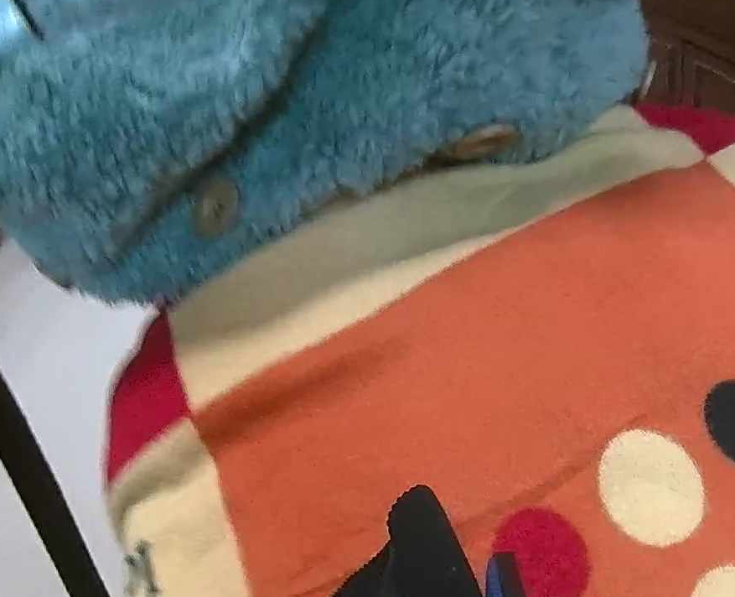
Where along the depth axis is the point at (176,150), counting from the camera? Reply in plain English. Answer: The distance between the camera and the point at (176,150) comes out to 18.8cm.
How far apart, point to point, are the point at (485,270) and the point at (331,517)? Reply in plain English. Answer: A straight line from the point at (485,270) to the point at (331,517) would be 10.8cm long.
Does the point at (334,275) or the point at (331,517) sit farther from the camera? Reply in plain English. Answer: Given the point at (334,275) and the point at (331,517), the farther one from the lens is the point at (334,275).
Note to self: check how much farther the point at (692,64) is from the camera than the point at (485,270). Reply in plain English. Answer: Measured from the camera, the point at (692,64) sits behind the point at (485,270) by 44.2cm.
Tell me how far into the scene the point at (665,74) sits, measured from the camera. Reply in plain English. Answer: The depth of the point at (665,74) is 71.2cm.
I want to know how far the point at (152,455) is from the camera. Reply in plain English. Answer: The z-distance from the camera to the point at (152,455) is 19.0cm.
